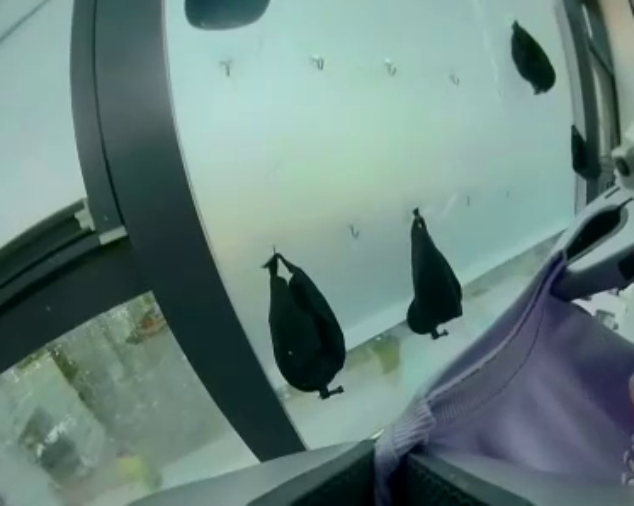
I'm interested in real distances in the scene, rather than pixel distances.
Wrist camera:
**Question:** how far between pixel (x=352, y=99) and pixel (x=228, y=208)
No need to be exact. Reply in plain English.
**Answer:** The segment joining pixel (x=352, y=99) and pixel (x=228, y=208) has a length of 29 cm.

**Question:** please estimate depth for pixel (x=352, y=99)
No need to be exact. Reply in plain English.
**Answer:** Pixel (x=352, y=99) sits 45 cm from the camera.

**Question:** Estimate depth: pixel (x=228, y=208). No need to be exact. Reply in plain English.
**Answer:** Judging by eye, pixel (x=228, y=208) is 40 cm from the camera.

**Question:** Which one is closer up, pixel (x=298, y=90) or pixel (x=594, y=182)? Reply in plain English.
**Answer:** Of pixel (x=298, y=90) and pixel (x=594, y=182), nearest the camera position is pixel (x=298, y=90).

